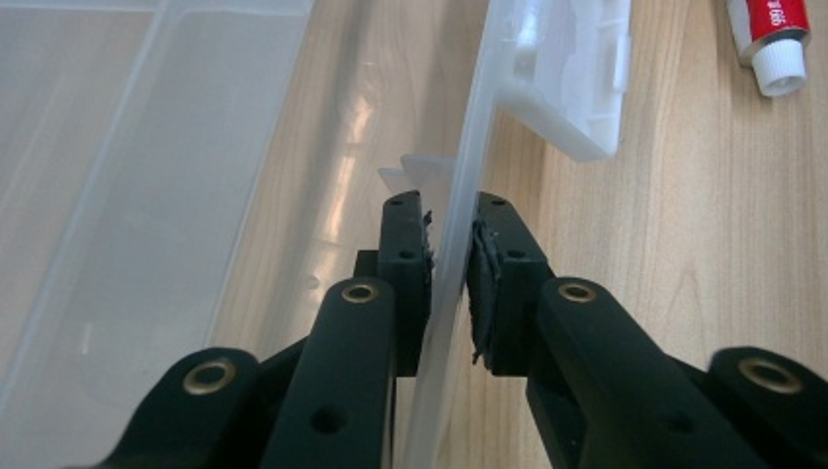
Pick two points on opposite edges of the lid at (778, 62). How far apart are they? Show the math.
True size ≈ 2.0 cm
Endpoints: (774, 43), (786, 93)
Apparent size = √((786 - 774)² + (93 - 43)²) = 51 px
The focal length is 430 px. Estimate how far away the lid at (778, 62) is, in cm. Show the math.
Depth = focal length · true size / apparent size = 430 · 2.0 / 51 = 16.9 cm
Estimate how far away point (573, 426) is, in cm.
6.8
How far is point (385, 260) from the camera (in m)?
0.083
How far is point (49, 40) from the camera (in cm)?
26.1
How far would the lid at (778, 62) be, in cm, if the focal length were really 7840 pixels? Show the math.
Depth = focal length · true size / apparent size = 7840 · 2.0 / 51 = 307.5 cm
